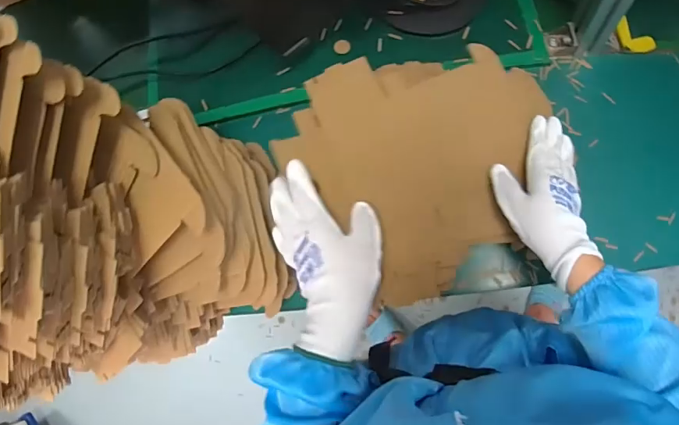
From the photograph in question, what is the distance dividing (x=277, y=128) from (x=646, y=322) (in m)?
0.534

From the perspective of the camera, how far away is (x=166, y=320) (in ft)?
1.668

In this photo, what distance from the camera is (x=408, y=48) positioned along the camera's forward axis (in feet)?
2.116

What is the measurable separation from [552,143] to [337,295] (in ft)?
0.909

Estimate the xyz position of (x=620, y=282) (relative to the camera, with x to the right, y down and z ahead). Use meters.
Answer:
(0.240, 0.056, 0.359)

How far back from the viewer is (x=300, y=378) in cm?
36.1

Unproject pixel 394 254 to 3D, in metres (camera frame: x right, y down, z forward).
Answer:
(0.058, 0.044, 0.510)

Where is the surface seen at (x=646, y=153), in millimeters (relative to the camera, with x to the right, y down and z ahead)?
(414, -86, 554)

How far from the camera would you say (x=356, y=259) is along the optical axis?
0.408 meters

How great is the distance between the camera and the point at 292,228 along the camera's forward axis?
1.462 feet

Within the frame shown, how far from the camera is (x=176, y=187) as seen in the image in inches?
16.20

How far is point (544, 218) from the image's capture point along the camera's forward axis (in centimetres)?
41.3

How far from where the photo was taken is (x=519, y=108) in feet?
1.679

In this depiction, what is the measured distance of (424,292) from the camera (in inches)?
20.13
